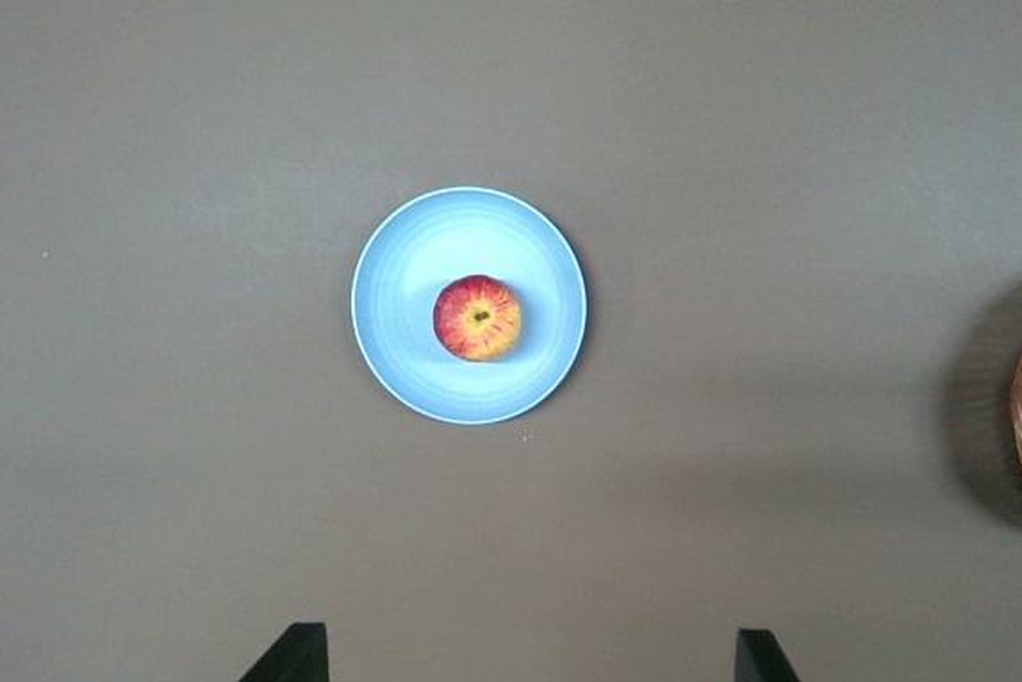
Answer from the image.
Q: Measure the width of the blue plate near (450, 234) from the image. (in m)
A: Roughly 0.199 m.
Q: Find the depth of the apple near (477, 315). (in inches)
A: Roughly 21.5 in.
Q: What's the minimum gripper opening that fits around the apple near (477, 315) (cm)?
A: Roughly 6.9 cm.
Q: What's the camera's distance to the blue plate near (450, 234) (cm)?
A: Roughly 59.2 cm.
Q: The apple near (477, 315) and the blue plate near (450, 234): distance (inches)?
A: Roughly 3.7 in.
